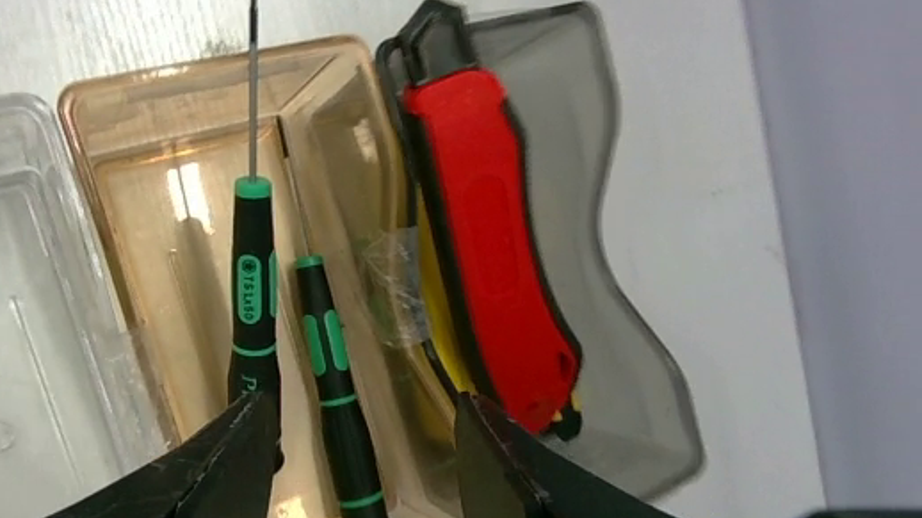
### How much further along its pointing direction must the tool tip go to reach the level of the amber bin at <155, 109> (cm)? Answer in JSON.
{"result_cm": 7.0}

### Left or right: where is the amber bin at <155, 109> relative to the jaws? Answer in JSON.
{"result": "left"}

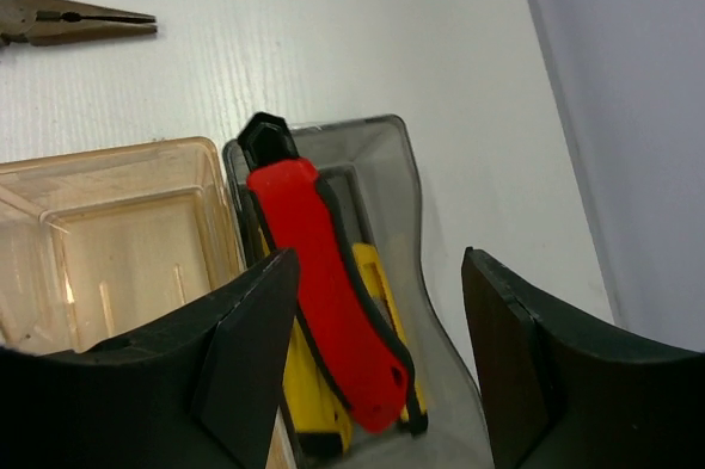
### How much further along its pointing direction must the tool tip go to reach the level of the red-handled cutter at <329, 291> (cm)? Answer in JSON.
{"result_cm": 1.6}

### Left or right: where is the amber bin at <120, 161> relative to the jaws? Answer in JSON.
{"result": "left"}

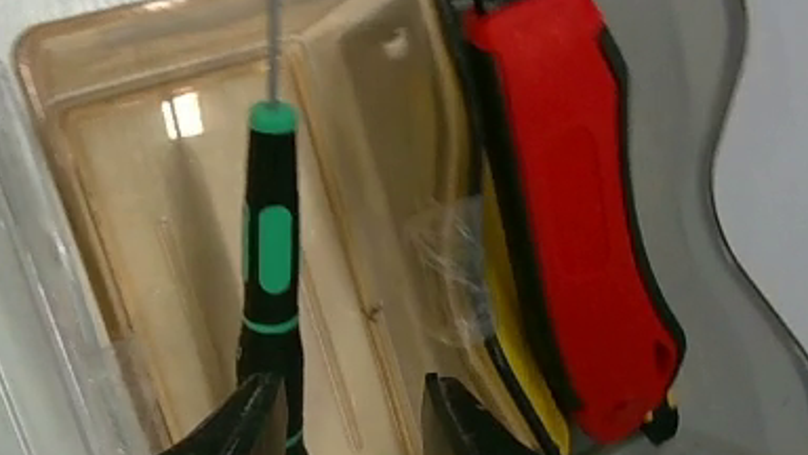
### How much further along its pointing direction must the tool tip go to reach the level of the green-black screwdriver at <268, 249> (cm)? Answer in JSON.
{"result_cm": 2.1}

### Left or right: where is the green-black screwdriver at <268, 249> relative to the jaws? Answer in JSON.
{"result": "left"}

